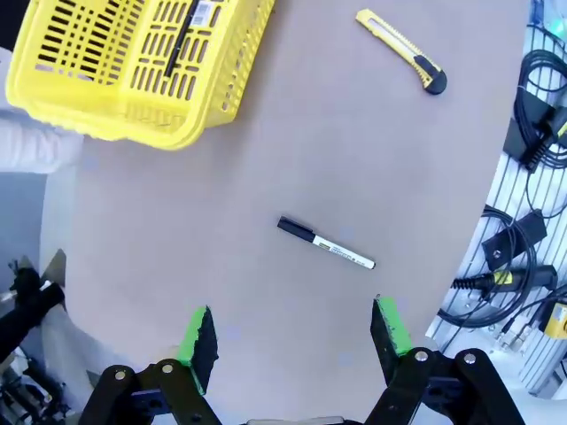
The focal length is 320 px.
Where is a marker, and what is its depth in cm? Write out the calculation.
Position in the image: (286, 225)
Endpoints: (279, 221), (374, 266)
Size in the image = sqrt((374 - 279)**2 + (266 - 221)**2) = 105 px
Actual size ~ 13.8 cm
Depth = focal length * actual size / size in the image = 320 * 13.8 / 105 = 42.1 cm
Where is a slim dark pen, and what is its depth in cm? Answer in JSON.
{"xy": [174, 55], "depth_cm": 37.9}
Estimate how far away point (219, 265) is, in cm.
43.9
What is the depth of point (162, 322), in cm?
47.3
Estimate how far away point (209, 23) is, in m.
0.373
